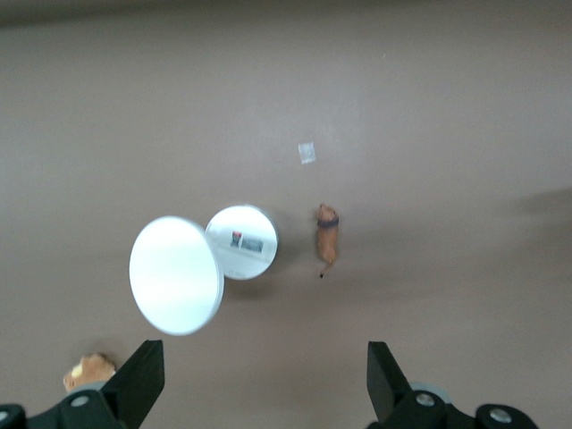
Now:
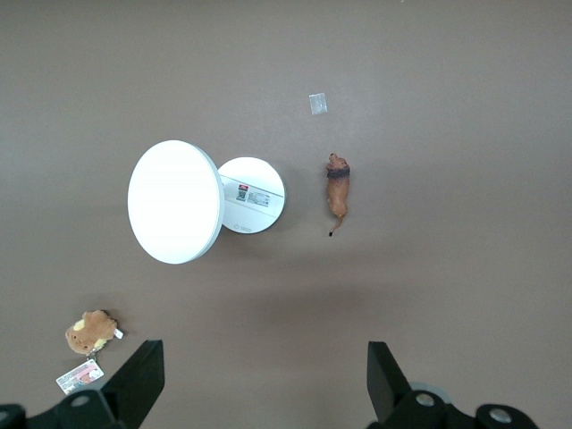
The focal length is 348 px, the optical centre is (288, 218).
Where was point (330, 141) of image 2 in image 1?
[319, 188]
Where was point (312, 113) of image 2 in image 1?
[301, 161]
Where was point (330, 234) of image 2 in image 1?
[321, 276]
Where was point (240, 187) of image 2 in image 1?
[234, 234]
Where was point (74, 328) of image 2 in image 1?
[72, 374]
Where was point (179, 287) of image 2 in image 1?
hidden
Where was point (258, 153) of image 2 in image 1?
[250, 200]
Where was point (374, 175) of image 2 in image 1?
[361, 219]
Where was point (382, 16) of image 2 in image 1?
[365, 70]
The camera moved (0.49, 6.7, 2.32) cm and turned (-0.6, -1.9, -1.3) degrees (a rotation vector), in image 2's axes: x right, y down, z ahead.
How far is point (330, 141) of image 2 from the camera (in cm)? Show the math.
Same point in image 1: (319, 188)
Lens distortion: small
With the camera's turn undone = (319, 188) rotated by (0.6, 1.9, 1.3) degrees = (331, 185)
Shift in y = 185 - 141 = 44 px
Pixels from centre = 185 - 218 = -33 px
Depth = (focal length × move down - pixels from centre × move ahead) / shift = (348 × 6.7 - (-33) × 2.32) / 44 = (2331.6 - (-76.56)) / 44 = 2408.16 / 44 = 54.7 cm
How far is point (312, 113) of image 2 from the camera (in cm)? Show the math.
Same point in image 1: (301, 161)
Lens distortion: small
With the camera's turn undone = (301, 161) rotated by (0.6, 1.9, 1.3) degrees = (314, 158)
Shift in y = 158 - 113 = 45 px
Pixels from centre = 158 - 218 = -60 px
Depth = (focal length × move down - pixels from centre × move ahead) / shift = (348 × 6.7 - (-60) × 2.32) / 45 = (2331.6 - (-139.2)) / 45 = 2470.8 / 45 = 54.9 cm
